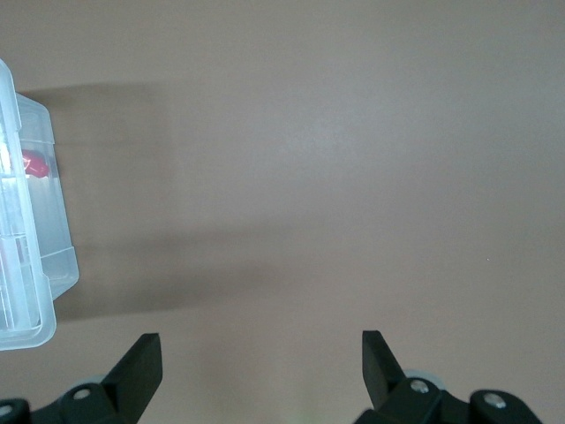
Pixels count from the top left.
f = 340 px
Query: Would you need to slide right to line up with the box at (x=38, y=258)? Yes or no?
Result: No.
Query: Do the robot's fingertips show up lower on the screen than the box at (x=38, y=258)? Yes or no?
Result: Yes.
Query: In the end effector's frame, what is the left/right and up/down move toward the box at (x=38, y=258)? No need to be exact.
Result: 32 cm to the left and 4 cm down.
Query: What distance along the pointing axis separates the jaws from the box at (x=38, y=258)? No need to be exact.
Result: Roughly 30 cm.
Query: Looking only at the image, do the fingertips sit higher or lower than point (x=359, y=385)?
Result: Higher.
